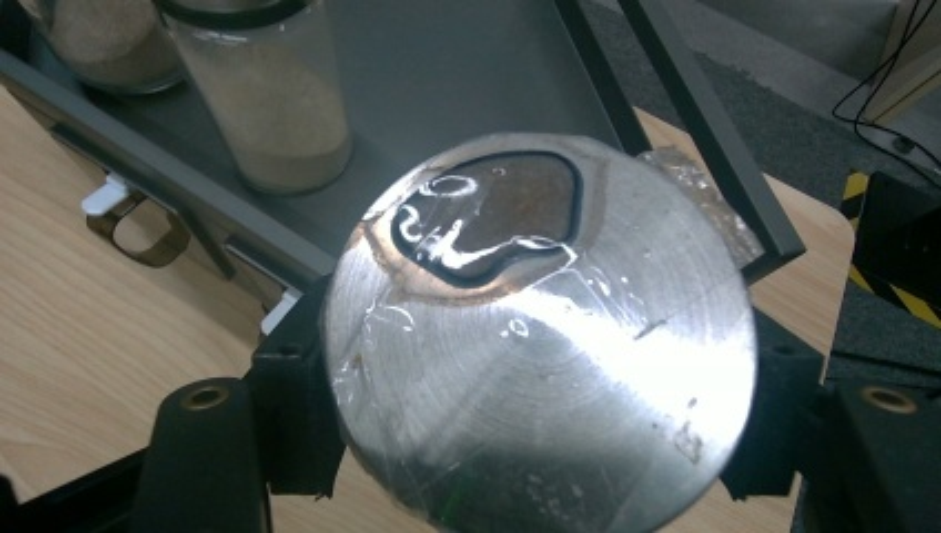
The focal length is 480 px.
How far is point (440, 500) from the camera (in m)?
0.065
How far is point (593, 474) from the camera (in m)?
0.064
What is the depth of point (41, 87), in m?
0.217
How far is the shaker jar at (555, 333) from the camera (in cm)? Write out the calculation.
Real size: about 6.2 cm
Endpoints: (322, 333), (755, 333)
Size in pixels = 755 - 322 = 433 px
Distance from the camera = focal length * real size / size in pixels = 480 * 6.2 / 433 = 6.9 cm
